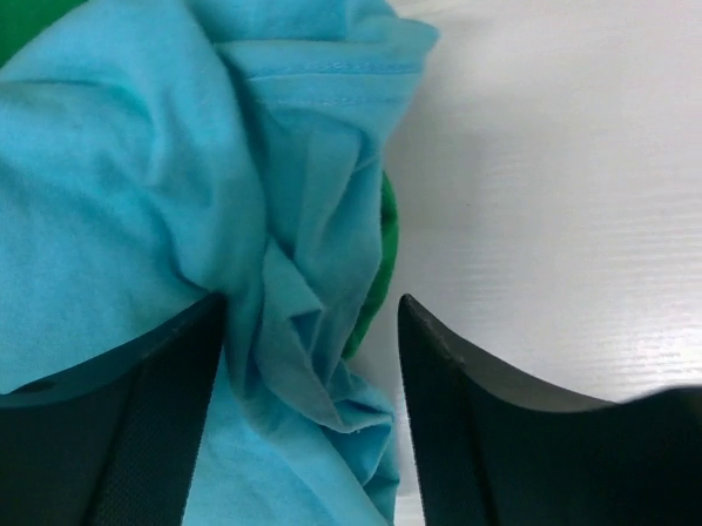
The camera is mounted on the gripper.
Compared with the jaws, the cloth at x=176, y=147 is off to the left.
Counting only the direction the gripper points, the cloth at x=176, y=147 is ahead of the jaw tips by 0.7 cm.
